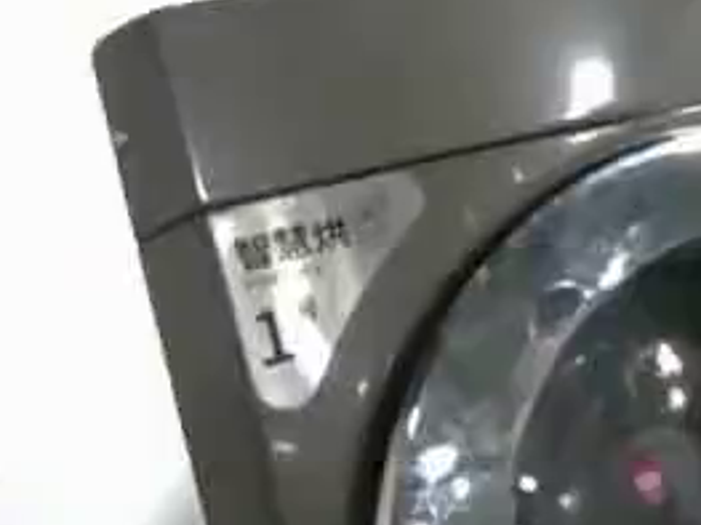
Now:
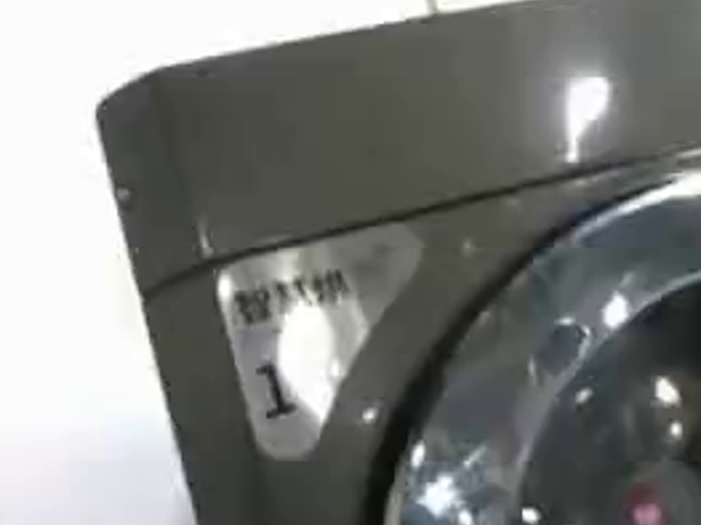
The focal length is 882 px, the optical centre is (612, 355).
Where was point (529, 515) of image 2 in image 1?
[527, 484]
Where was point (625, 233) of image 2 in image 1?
[628, 189]
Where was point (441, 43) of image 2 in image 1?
out of view
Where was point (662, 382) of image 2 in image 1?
[663, 346]
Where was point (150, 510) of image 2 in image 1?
[145, 477]
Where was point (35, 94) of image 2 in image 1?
[32, 57]
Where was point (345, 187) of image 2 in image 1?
[345, 135]
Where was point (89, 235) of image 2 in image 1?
[85, 200]
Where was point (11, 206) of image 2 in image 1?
[7, 169]
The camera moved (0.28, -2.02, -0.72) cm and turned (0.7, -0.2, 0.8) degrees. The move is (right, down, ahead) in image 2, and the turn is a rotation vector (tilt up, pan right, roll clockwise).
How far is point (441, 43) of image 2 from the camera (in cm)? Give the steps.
Match in image 1: out of view, so can't triangulate
Depth by eye ≈ 56.2 cm
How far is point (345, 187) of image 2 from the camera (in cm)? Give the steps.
Match in image 1: (345, 135)
Lens distortion: small
Without the rotation = (345, 135) rotated by (-0.7, 0.2, -0.8) degrees = (346, 150)
Disparity in y = 150 - 187 = -37 px
Pixels from centre = 150 - 355 = -205 px
Depth = (focal length * move down - pixels from centre * move ahead) / disparity = (882 * (-2.02) - (-205) * (-0.72)) / (-37) = (-1781.64 - 147.6) / (-37) = -1929.24 / (-37) = 52.1 cm
